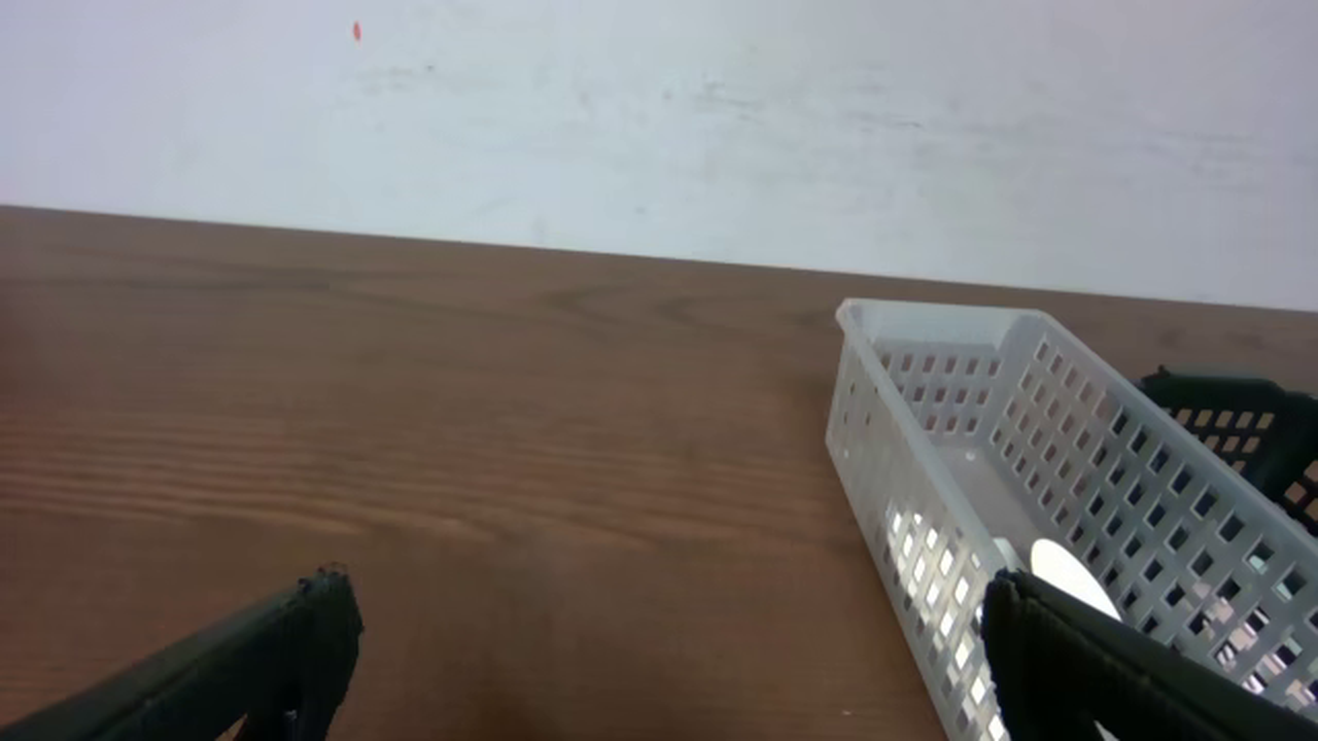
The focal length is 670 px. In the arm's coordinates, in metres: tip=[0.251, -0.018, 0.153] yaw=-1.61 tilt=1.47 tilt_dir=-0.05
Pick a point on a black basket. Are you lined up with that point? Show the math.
Black basket: at (1246, 418)
Where the gripper would land if lowered straight down: below the image
Gap right in the image ~ 0.334 m
Gap up in the image ~ 0.235 m
Image right, in the arm's axes = (cos(yaw), sin(yaw)) = (cos(-1.61), sin(-1.61)) = (-0.039, -0.999)
Image up, in the arm's axes = (-sin(yaw), cos(yaw)) = (0.999, -0.039)
Move = gap right * image right + gap up * image up = 0.334 * (-0.039, -0.999) + 0.235 * (0.999, -0.039) = (0.222, -0.343) m
New position = tip + move = (0.251, -0.018) + (0.222, -0.343) = (0.473, -0.361) m
Length of the move = sqrt(0.222**2 + (-0.343)**2) = 0.409 m
Lined up (within 0.02 m)? 0.409 >= 0.02, so no
